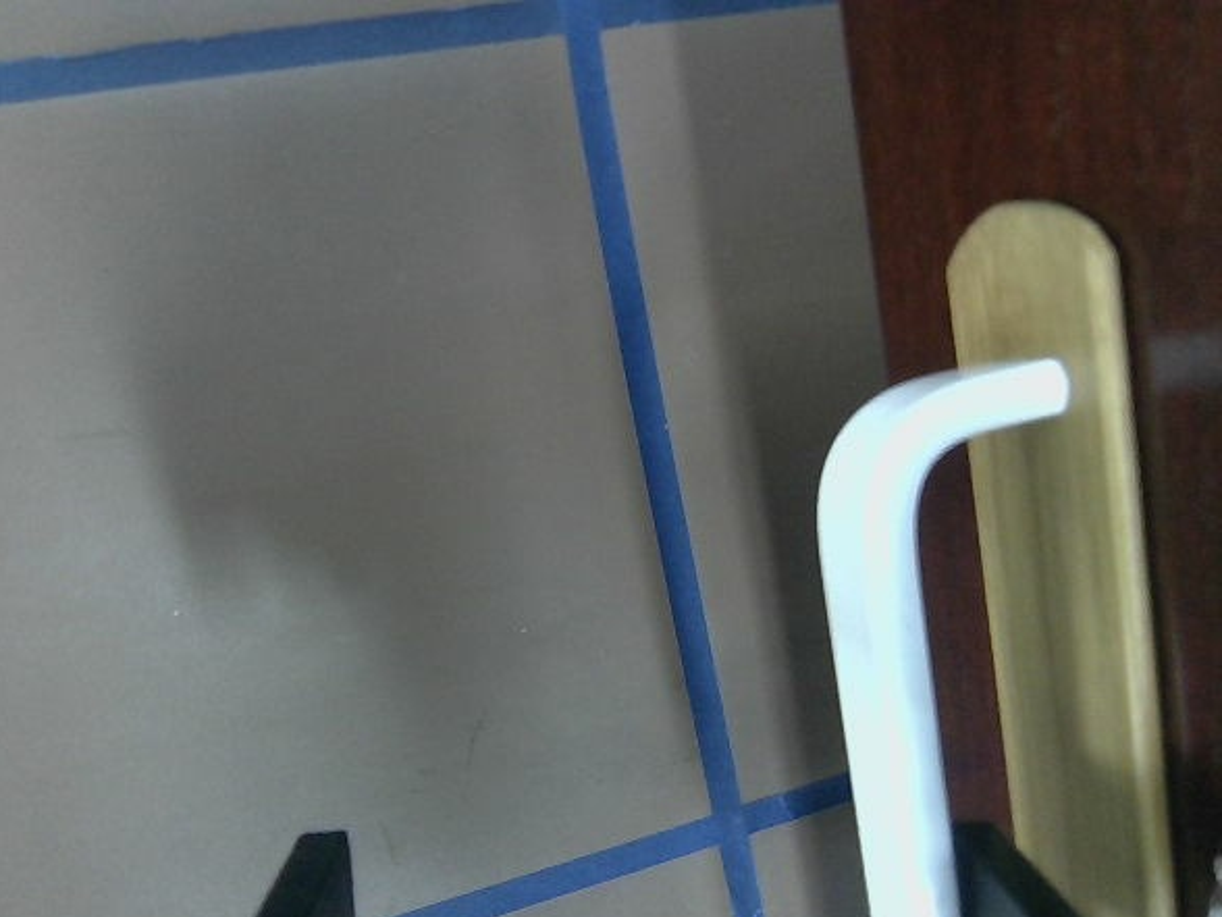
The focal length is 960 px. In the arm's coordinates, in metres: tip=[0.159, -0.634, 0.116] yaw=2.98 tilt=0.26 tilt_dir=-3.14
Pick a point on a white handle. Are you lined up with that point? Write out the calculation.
White handle: at (886, 448)
Going straight down, the gripper lands at: (503, 679)
Error right in the image: about 0.022 m
Error up in the image: about 0.066 m
Image right, in the arm's axes = (cos(yaw), sin(yaw)) = (cos(2.98), sin(2.98)) = (-0.987, 0.161)
Image up, in the arm's axes = (-sin(yaw), cos(yaw)) = (-0.161, -0.987)
Move = error right * image right + error up * image up = 0.022 * (-0.987, 0.161) + 0.066 * (-0.161, -0.987) = (-0.032, -0.062) m
Target = tip + move = (0.159, -0.634) + (-0.032, -0.062) = (0.127, -0.696) m
Length of the move = sqrt((-0.032)^2 + (-0.062)^2) = 0.070 m
Lined up (within 0.02 m)? 0.070 >= 0.02, so no
